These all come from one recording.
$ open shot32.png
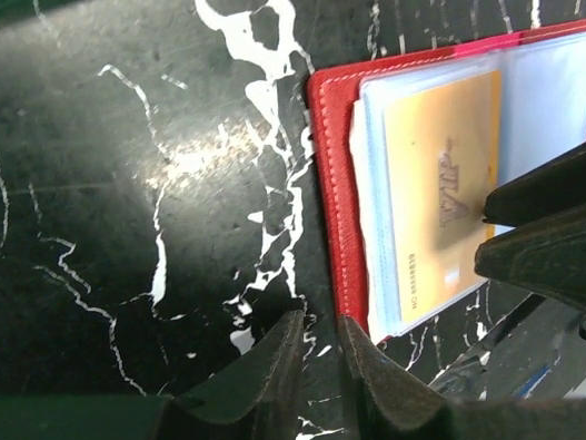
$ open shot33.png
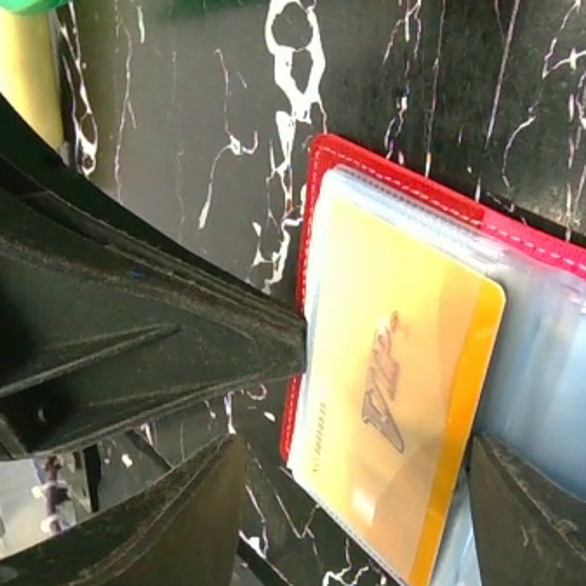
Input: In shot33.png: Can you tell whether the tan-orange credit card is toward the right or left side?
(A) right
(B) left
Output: (A) right
